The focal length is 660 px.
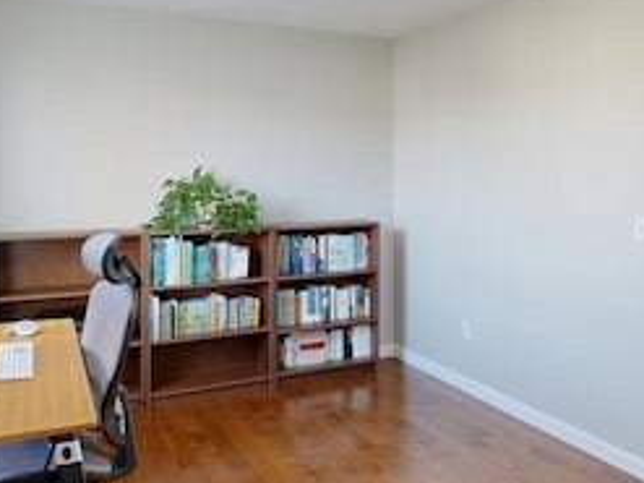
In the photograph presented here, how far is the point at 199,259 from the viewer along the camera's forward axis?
13.5 feet

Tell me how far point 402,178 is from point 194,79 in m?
1.68

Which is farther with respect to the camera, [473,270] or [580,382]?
[473,270]

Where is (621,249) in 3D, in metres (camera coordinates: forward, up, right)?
(3.18, -0.02, 1.43)

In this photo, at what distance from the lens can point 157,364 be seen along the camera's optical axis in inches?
168

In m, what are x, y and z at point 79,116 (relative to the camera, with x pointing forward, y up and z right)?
(3.96, 0.78, -1.48)

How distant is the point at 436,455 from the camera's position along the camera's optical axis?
3388 millimetres

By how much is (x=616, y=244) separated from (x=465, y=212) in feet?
3.80

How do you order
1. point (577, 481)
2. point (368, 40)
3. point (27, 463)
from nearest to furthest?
point (27, 463), point (577, 481), point (368, 40)

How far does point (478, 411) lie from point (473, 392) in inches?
9.5

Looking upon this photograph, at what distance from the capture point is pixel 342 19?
4216 mm

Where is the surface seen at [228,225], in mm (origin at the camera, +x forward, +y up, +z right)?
(4080, 113, -580)

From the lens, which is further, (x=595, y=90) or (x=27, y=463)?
(x=595, y=90)

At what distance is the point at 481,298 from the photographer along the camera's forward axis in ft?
13.5

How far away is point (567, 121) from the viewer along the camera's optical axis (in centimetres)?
341

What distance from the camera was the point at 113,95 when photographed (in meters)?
4.03

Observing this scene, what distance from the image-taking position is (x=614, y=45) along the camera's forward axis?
10.2ft

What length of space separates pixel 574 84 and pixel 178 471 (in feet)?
8.94

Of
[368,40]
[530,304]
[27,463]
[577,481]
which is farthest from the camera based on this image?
[368,40]

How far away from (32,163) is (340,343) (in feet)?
7.63

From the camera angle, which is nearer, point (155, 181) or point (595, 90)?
point (595, 90)

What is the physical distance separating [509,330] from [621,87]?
1511 millimetres

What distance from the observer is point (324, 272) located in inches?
178
